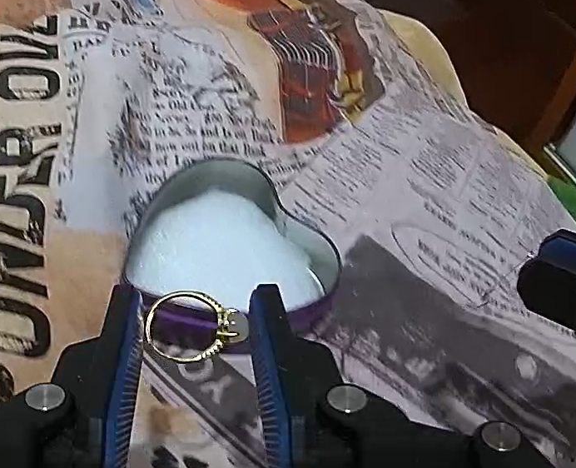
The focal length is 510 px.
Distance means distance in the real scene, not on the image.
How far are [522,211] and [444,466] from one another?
300mm

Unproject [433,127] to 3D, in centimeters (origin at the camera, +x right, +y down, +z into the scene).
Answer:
(11.3, -7.8, 37.7)

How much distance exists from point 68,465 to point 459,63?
73.48 inches

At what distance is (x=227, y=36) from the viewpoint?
0.38m

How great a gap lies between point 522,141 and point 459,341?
56.33 inches

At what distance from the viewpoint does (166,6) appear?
48.6 centimetres

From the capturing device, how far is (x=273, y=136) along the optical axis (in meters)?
0.34

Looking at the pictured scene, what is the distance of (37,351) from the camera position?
0.18 meters

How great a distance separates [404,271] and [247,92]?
16.0cm

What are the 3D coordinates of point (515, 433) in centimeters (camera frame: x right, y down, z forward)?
(4.0, 3.4, 7.7)

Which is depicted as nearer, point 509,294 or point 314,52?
point 509,294

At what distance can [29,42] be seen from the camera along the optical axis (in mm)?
290

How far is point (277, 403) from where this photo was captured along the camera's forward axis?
0.09 meters

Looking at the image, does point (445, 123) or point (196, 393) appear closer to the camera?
point (196, 393)

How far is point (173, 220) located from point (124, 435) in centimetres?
17.9

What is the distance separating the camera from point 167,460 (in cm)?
18.2

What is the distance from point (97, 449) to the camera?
73 mm

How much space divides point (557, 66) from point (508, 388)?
1885 mm

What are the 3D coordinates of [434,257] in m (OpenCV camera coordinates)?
(0.086, 0.015, 0.293)

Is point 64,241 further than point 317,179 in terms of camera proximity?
No

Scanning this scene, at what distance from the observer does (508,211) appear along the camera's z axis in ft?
1.08

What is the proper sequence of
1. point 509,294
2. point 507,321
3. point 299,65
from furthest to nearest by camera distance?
point 299,65, point 509,294, point 507,321

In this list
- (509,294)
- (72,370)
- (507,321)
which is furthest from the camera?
(509,294)
